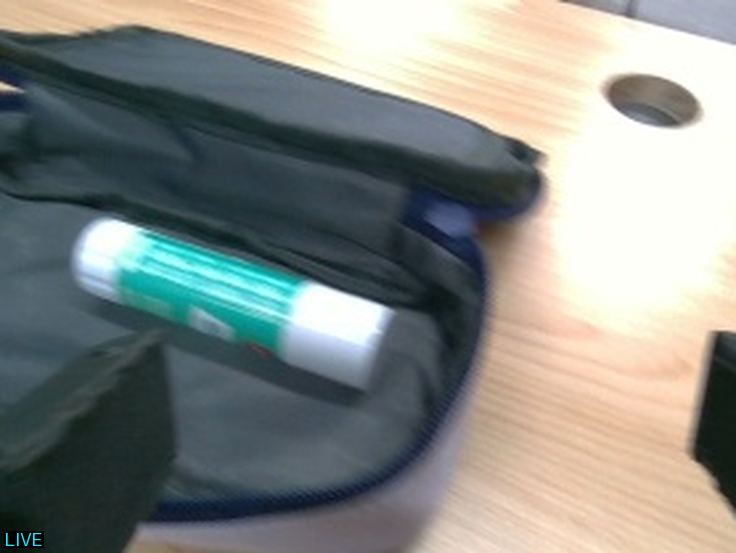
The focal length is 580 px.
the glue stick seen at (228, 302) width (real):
2.4 centimetres
